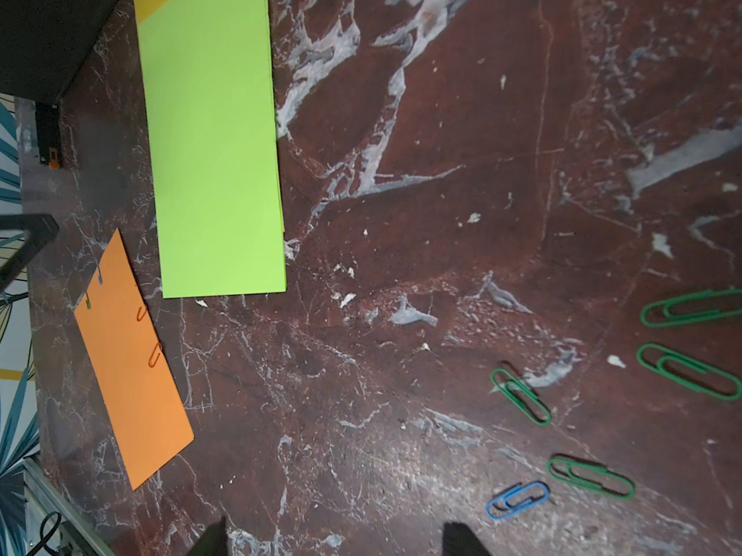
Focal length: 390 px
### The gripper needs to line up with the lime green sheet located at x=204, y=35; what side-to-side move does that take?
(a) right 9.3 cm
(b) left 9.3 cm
(b)

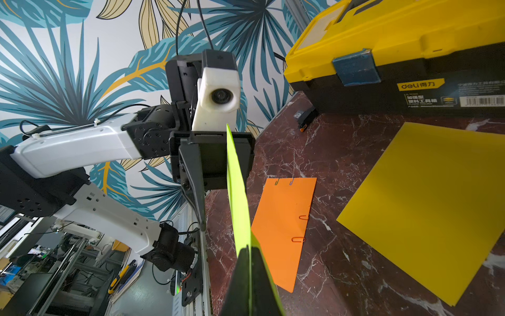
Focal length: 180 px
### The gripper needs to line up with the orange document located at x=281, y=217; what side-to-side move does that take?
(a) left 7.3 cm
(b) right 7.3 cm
(b)

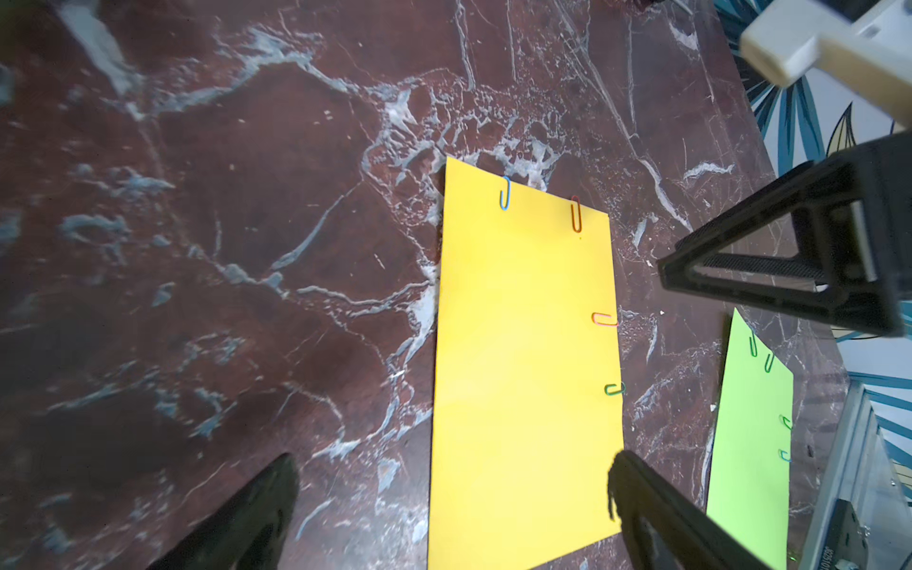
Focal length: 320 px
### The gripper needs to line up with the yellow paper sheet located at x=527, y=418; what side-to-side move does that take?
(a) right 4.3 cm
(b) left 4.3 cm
(a)

